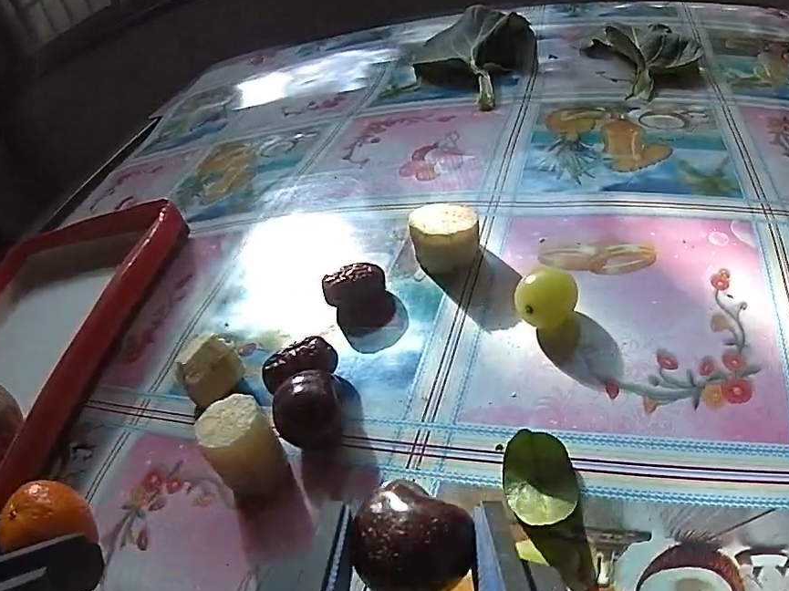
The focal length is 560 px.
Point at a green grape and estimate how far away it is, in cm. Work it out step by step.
Location: (548, 295)
Endpoints: (513, 298), (577, 298)
Apparent size = 577 - 513 = 64 px
Real size ≈ 2.5 cm
Depth = focal length · real size / apparent size = 560 · 2.5 / 64 = 21.9 cm
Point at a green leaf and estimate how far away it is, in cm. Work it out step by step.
Location: (543, 492)
Endpoints: (540, 432), (540, 525)
Apparent size = 525 - 432 = 93 px
Real size ≈ 3.0 cm
Depth = focal length · real size / apparent size = 560 · 3.0 / 93 = 18.1 cm
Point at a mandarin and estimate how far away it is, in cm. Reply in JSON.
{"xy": [46, 509], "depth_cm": 14.8}
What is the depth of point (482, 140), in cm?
33.3
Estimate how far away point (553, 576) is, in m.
0.092
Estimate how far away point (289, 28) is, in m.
1.224
